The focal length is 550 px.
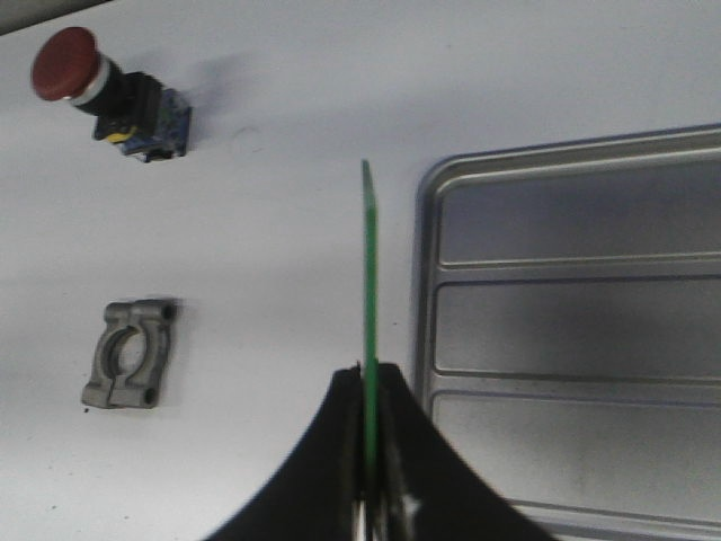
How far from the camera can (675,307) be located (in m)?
0.201

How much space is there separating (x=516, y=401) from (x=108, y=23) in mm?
358

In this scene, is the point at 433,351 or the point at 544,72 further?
the point at 544,72

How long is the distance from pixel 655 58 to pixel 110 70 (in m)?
0.247

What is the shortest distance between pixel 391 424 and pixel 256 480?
7.06 inches

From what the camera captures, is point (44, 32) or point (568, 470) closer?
point (568, 470)

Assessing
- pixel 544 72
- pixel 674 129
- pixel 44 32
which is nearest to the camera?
pixel 674 129

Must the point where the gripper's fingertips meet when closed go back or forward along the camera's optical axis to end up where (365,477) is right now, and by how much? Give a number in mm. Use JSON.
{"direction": "back", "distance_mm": 19}

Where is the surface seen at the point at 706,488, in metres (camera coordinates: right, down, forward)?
(0.114, 0.075, 0.181)

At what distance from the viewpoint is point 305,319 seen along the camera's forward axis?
0.259 meters

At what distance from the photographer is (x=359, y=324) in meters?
0.248

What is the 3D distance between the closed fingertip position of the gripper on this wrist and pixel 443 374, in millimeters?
114

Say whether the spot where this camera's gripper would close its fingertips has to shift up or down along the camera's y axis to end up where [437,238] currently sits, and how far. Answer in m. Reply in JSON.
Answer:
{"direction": "up", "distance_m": 0.040}

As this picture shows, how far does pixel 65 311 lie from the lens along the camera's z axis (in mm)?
319

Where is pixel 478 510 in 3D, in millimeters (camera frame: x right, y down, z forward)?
(14, 30, 66)

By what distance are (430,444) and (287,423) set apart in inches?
6.92

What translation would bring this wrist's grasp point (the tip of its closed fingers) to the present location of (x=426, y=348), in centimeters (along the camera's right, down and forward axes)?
(2.6, 0.6, 11.4)

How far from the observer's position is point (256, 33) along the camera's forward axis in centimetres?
32.5

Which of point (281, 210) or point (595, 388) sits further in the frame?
point (281, 210)

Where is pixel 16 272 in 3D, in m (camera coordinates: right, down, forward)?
(-0.210, 0.009, 0.345)

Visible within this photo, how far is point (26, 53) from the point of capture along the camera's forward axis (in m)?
0.409

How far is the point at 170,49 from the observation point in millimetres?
350

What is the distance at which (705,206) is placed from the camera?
207 mm

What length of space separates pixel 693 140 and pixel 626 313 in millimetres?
71

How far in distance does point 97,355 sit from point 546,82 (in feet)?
0.837

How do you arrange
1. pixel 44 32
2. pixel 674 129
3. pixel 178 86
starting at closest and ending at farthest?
pixel 674 129
pixel 178 86
pixel 44 32

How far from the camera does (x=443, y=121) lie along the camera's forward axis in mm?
262
